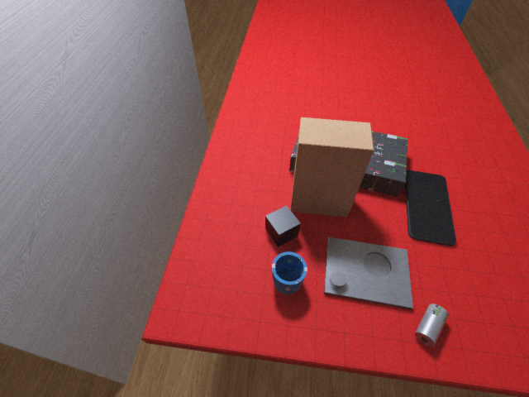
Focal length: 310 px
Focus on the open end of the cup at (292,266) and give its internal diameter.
~4.1 cm.
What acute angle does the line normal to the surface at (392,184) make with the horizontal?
~0°.
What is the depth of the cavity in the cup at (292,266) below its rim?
~4.3 cm.
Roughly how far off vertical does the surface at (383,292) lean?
~90°.
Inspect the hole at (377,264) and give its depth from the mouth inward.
~0.5 cm.
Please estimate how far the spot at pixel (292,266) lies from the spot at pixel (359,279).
~10.3 cm.
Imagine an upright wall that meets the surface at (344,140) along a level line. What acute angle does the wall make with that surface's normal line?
~0°.
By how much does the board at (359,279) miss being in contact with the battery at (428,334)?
~1.5 cm.
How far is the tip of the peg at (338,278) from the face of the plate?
~1.2 cm.
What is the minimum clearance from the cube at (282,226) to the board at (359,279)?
~4.9 cm.
